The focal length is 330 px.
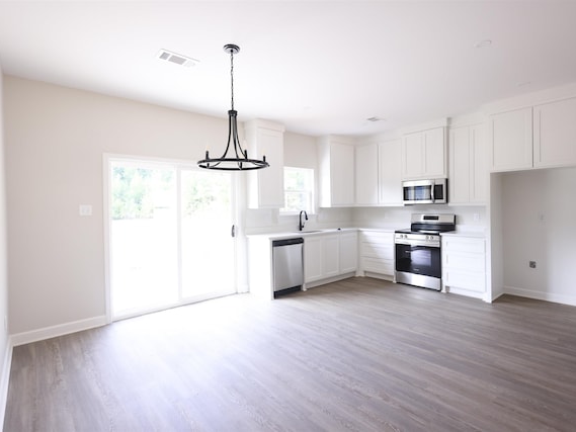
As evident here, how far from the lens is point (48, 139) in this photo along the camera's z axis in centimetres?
347

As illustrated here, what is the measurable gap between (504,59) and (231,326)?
3890mm

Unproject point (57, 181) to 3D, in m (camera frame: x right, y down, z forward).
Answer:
(-2.49, -0.37, 3.52)

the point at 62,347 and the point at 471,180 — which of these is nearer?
the point at 62,347

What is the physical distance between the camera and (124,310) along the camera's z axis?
4075 mm

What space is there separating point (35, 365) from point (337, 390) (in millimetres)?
2598

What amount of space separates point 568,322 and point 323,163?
4.17 meters

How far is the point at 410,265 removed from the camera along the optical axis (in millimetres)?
5405

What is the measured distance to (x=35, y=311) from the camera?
133 inches

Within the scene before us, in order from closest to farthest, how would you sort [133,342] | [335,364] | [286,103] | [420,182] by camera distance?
[335,364] < [133,342] < [286,103] < [420,182]

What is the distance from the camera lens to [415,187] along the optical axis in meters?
5.49

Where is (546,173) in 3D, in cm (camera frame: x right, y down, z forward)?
(352, -58, 446)

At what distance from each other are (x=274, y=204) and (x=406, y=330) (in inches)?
105

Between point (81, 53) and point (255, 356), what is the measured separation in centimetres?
310

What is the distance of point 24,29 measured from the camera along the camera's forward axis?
2482 millimetres

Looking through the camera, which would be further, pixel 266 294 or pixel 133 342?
pixel 266 294

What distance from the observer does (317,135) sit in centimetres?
617

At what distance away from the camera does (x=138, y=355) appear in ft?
9.96

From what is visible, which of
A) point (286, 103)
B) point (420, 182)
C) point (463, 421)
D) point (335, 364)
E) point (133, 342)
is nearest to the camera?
point (463, 421)

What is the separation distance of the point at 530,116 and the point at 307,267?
3.63m

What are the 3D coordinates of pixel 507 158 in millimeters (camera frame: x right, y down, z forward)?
(2845, -746, 4235)

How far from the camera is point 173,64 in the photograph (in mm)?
3071

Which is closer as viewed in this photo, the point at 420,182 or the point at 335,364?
the point at 335,364
